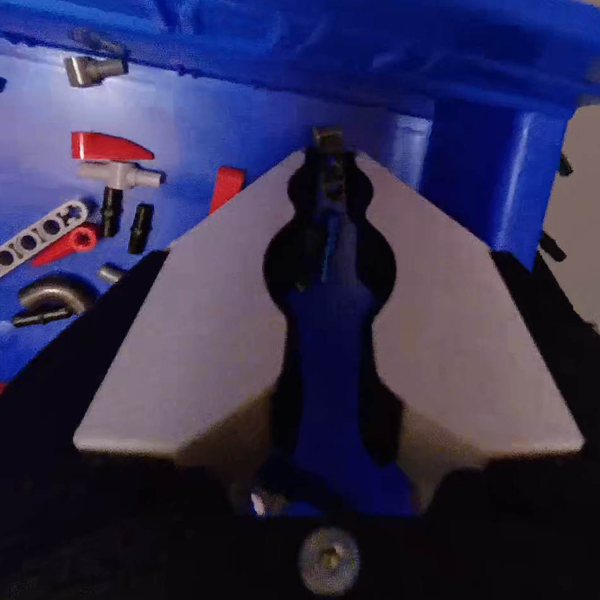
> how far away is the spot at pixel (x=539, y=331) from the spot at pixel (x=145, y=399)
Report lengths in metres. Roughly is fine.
approximately 0.06 m
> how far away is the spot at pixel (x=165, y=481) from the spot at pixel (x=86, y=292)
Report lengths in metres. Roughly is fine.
approximately 0.12 m
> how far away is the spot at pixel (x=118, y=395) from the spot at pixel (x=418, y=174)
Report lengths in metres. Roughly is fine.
approximately 0.13 m
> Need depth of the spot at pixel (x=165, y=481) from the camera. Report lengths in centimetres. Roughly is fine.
approximately 7 cm
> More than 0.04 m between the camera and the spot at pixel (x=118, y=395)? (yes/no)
yes
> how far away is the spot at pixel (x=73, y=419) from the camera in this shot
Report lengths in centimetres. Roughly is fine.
approximately 7 cm
